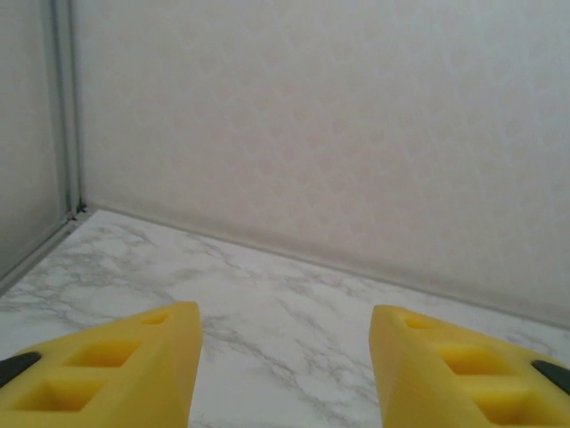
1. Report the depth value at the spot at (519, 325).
around 0.670 m
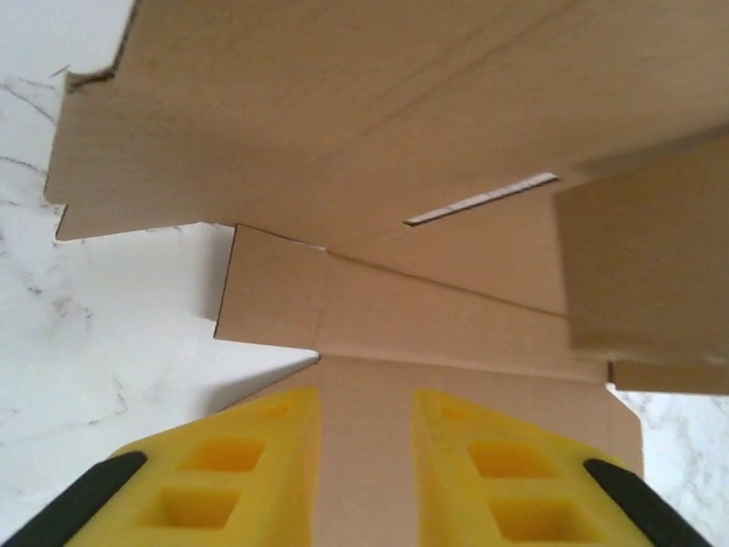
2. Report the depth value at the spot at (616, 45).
around 0.074 m
